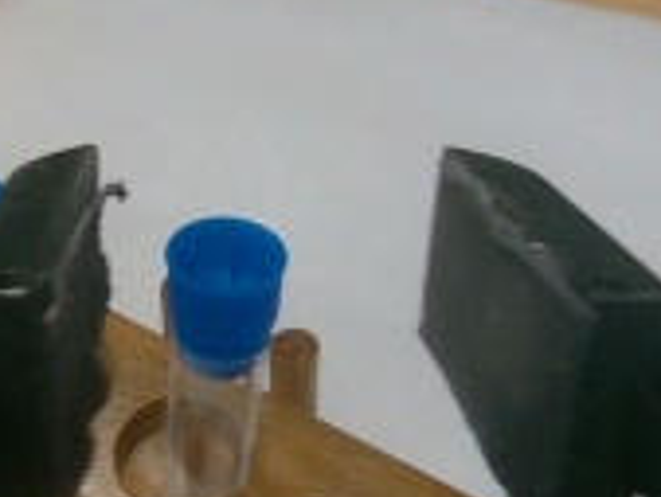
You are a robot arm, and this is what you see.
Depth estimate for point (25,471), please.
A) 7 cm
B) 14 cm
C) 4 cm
A
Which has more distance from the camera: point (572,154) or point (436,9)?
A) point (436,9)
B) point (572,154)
A
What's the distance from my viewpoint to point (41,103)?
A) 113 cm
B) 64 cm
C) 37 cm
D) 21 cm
C
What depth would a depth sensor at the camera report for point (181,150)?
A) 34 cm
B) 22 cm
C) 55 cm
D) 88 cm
A
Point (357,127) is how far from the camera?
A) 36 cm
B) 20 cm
A
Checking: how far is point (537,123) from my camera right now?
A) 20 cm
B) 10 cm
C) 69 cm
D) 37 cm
D
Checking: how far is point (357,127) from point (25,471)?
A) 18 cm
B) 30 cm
B
